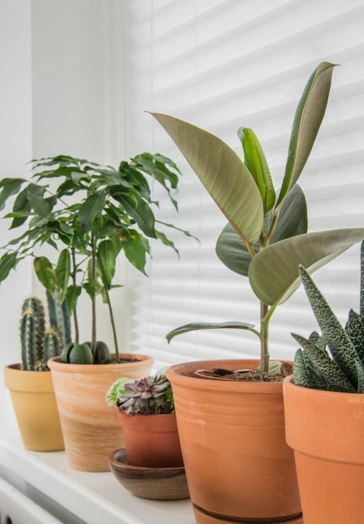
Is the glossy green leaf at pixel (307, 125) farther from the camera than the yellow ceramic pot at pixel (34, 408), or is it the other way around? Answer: The yellow ceramic pot.
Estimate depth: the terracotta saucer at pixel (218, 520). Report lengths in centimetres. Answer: 86.1 centimetres.
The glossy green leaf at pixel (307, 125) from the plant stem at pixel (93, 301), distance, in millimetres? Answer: 425 millimetres.
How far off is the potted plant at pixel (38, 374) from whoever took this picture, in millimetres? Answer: 1190 millimetres.
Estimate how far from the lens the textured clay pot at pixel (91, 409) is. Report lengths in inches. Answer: 42.6 inches.
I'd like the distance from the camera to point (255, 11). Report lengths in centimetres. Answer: 109.4 centimetres.
